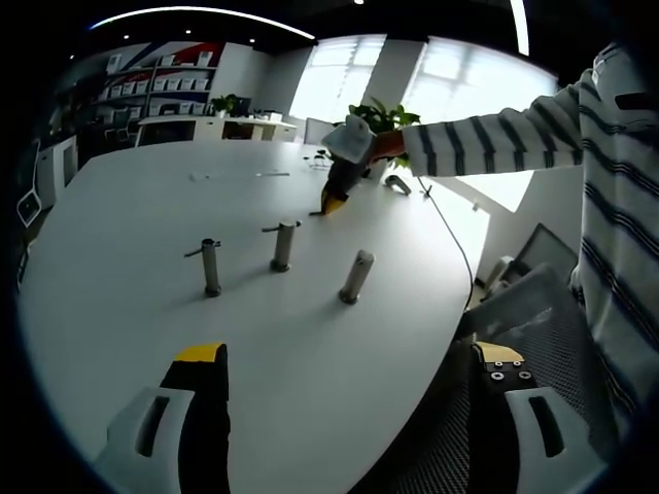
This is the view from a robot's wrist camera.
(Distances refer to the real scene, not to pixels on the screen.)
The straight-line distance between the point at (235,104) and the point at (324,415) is 393 cm.
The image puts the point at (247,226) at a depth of 32 cm.
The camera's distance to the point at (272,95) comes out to 376 cm.
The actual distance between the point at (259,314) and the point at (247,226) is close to 17 cm.
